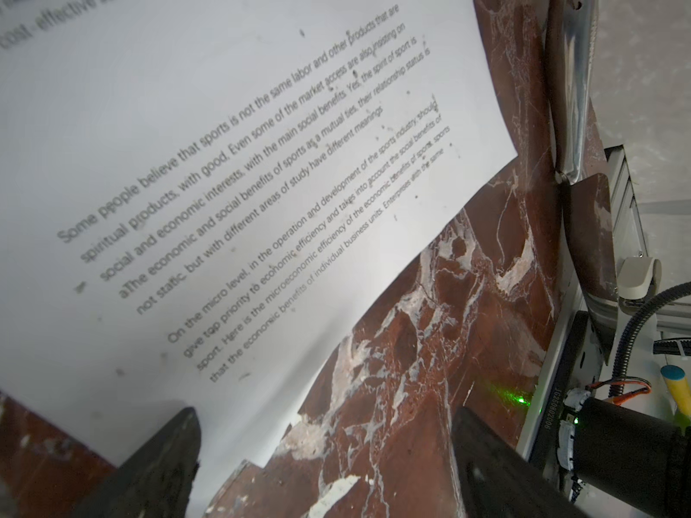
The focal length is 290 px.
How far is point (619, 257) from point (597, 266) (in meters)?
0.17

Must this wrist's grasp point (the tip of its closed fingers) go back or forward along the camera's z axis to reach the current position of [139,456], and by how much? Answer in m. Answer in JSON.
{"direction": "back", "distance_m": 0.026}

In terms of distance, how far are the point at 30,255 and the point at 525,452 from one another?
31.0cm

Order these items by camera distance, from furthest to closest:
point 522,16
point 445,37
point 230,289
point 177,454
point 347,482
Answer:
point 522,16
point 445,37
point 347,482
point 230,289
point 177,454

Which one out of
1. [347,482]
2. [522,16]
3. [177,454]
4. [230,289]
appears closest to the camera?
[177,454]

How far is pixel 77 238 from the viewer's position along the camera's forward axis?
7.5 cm

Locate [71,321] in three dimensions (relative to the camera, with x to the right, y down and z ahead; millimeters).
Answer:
(-76, 16, 74)

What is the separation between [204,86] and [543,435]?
1.036 feet

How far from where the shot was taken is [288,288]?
0.376 feet

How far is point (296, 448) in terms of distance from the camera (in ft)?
0.39

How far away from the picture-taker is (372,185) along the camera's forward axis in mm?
140

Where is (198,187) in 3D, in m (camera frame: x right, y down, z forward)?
(-0.049, -0.022, 0.094)

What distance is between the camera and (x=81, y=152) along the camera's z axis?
7.5 centimetres

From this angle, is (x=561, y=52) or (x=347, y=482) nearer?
(x=347, y=482)

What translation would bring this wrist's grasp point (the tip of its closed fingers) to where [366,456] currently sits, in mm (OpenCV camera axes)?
(17, 38, 47)

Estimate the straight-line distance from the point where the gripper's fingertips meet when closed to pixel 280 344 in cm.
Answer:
3.2

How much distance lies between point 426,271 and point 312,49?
115mm

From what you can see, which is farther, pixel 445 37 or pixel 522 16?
pixel 522 16

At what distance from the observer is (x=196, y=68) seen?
0.09 m

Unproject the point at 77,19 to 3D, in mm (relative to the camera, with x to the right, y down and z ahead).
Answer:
(-74, -62, 74)

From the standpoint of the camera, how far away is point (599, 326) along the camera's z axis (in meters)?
0.29

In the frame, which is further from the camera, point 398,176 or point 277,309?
point 398,176

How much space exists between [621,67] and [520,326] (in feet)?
0.98

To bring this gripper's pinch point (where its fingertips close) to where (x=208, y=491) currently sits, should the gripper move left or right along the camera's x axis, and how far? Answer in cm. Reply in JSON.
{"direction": "left", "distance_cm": 4.0}

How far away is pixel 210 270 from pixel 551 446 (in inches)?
11.53

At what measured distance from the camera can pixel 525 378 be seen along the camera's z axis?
24.0 cm

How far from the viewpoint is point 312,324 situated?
0.399ft
